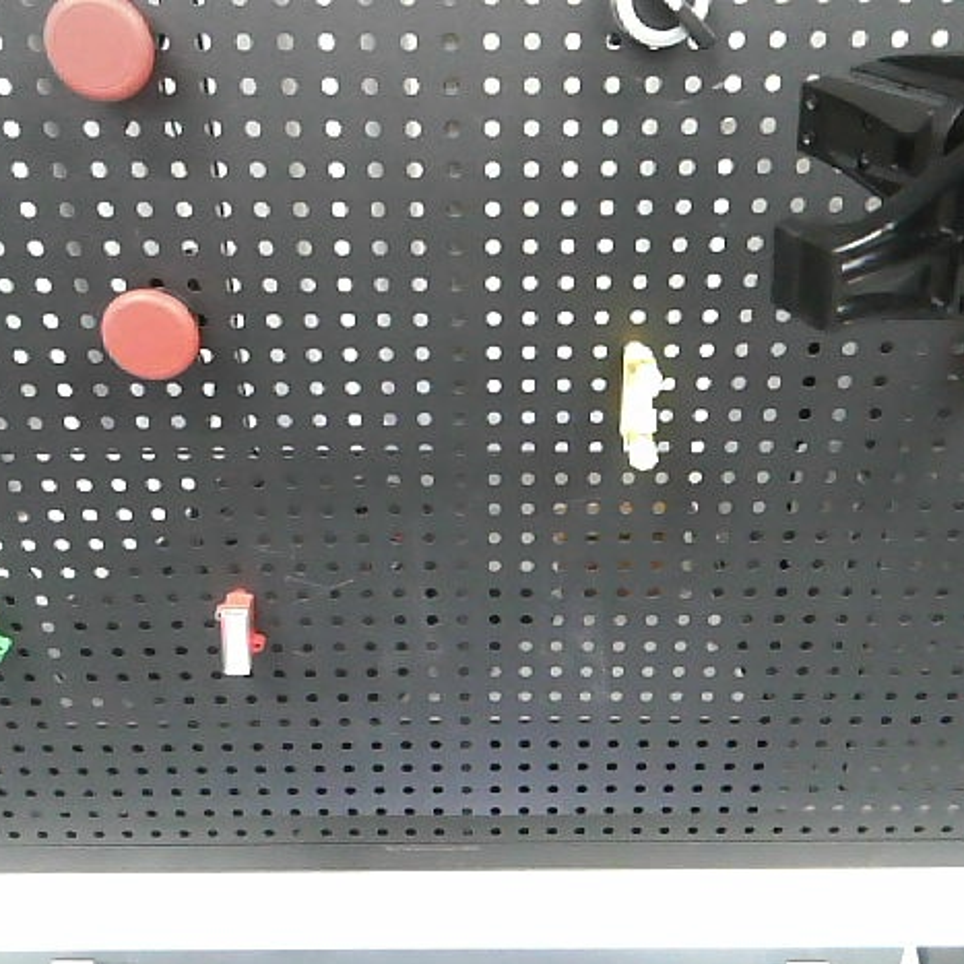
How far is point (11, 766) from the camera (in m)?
0.551
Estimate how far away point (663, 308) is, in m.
0.440
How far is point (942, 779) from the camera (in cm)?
55.9
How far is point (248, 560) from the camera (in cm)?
49.4
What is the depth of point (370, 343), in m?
0.446
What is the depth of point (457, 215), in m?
0.423
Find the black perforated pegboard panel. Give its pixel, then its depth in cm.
(312, 436), 46.4 cm
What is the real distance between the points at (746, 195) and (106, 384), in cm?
28.9
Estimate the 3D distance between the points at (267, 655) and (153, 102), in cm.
26.3
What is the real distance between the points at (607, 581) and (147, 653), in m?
0.237
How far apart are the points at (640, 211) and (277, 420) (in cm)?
18.3
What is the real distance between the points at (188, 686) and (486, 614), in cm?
16.0
